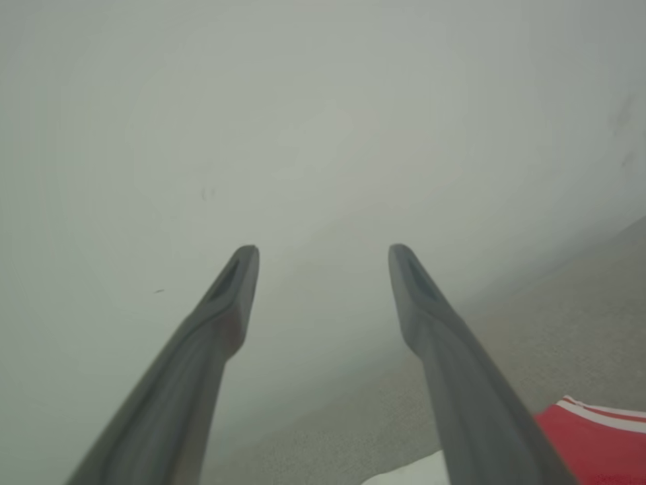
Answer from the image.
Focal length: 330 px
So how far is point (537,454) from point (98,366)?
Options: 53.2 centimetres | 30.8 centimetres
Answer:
53.2 centimetres
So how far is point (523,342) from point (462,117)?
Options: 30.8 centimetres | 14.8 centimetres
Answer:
30.8 centimetres
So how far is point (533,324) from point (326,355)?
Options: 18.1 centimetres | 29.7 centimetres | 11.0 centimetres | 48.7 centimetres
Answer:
29.7 centimetres
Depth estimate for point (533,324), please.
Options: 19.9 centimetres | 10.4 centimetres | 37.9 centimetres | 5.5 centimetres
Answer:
37.9 centimetres
